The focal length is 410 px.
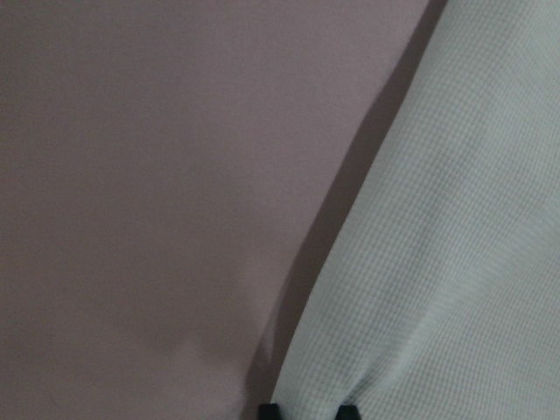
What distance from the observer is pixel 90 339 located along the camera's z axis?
0.15 metres

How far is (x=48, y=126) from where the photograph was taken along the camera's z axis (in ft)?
0.48

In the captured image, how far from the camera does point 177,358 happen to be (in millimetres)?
155

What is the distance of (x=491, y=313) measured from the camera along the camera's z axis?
0.568 feet

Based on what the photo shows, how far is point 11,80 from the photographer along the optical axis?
14.4 cm

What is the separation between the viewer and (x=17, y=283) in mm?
146

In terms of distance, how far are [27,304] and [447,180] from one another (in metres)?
0.16

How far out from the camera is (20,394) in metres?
0.15

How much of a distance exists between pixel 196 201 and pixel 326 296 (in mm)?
61

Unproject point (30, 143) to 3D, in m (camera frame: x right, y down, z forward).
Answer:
(-0.090, -0.025, 0.146)

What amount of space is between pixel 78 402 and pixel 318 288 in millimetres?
99

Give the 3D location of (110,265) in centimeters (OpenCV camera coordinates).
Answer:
(-6.3, 2.0, 15.1)

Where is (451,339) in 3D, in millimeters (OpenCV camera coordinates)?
(71, 52, 167)

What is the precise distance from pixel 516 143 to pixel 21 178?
191 millimetres

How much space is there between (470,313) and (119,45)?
175 millimetres

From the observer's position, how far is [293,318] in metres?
0.16

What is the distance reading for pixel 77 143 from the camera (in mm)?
148

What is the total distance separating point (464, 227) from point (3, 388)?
18.2 centimetres
